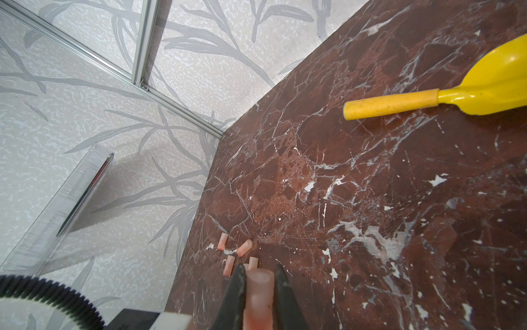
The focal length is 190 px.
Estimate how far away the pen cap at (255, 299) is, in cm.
7.0
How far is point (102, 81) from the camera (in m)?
0.701
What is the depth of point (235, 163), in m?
0.607
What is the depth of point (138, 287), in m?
0.621
